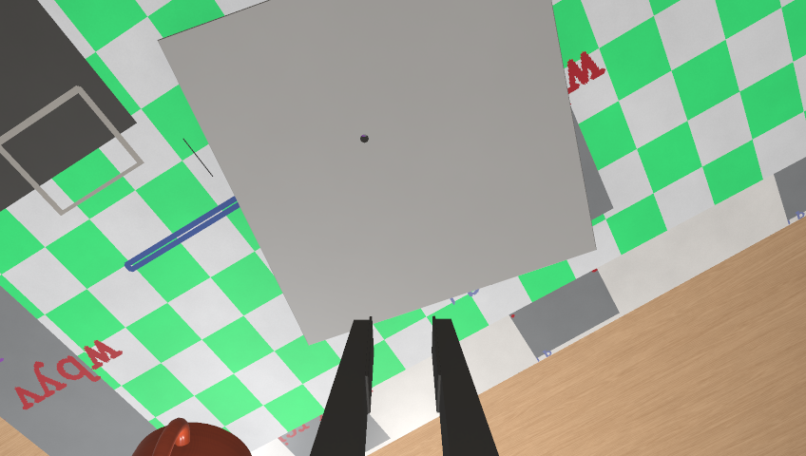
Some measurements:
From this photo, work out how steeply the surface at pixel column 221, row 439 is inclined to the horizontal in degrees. 86°
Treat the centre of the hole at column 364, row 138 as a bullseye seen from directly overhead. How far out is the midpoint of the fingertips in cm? 3.8 cm
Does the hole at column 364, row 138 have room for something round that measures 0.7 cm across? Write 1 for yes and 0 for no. 0
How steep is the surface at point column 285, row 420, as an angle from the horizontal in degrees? 0°
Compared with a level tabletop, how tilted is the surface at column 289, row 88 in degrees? 0°
